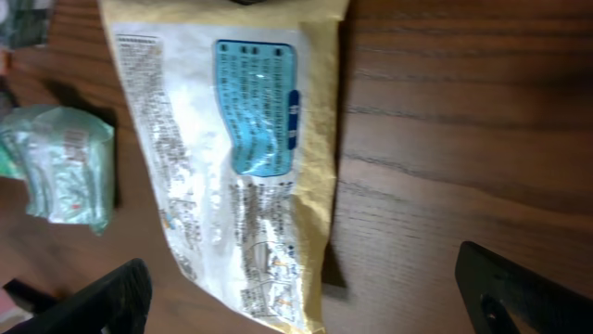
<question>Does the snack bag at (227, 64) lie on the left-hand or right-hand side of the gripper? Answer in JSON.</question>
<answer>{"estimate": "left"}</answer>
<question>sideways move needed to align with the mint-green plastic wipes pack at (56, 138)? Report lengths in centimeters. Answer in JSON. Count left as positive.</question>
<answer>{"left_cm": 17.0}</answer>
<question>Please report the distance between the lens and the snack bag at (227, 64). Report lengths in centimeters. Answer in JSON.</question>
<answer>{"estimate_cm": 11.6}</answer>
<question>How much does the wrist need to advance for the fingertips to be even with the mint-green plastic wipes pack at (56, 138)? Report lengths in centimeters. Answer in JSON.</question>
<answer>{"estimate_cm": 12.9}</answer>
